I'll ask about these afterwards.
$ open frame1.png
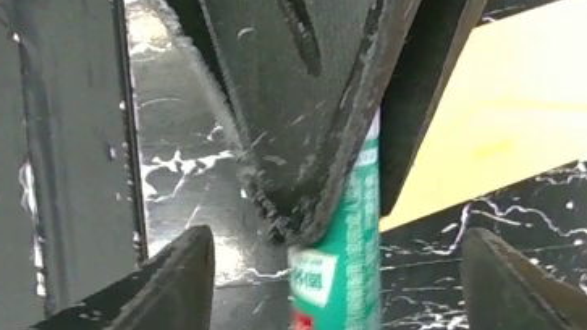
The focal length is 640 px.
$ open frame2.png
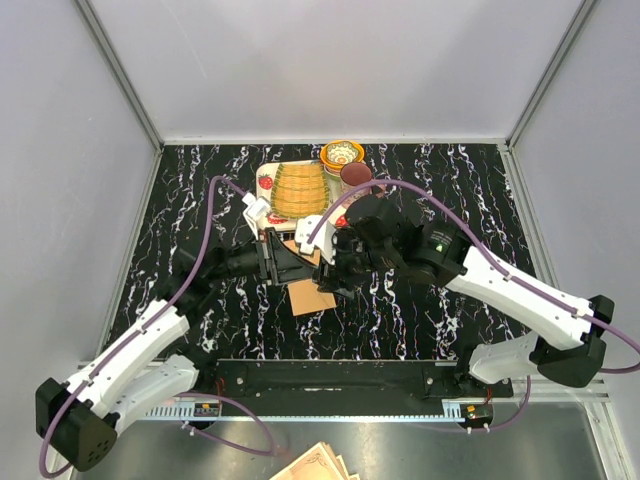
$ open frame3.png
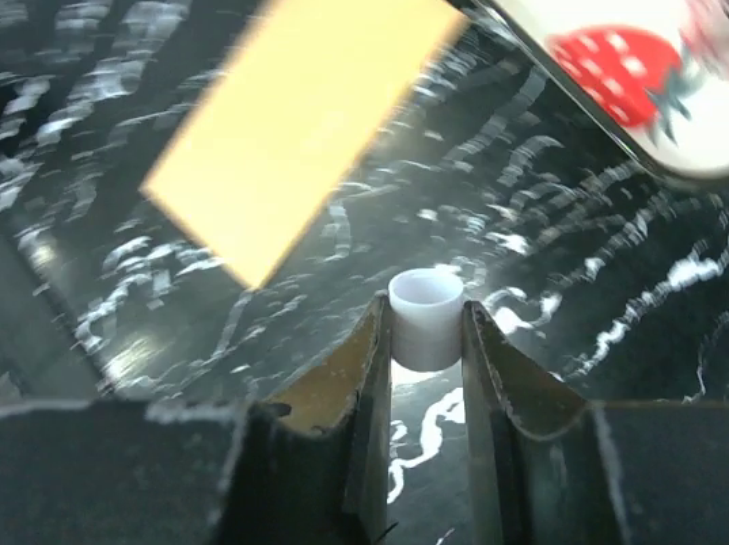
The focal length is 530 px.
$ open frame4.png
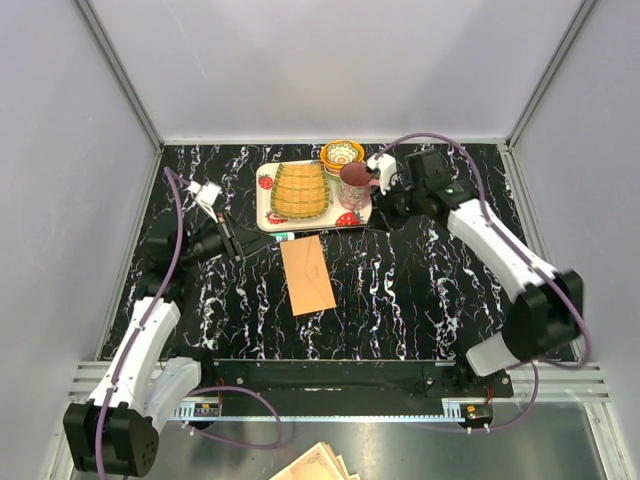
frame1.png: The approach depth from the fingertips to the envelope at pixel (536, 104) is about 23 cm.
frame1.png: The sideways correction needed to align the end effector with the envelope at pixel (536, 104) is 14 cm to the right.
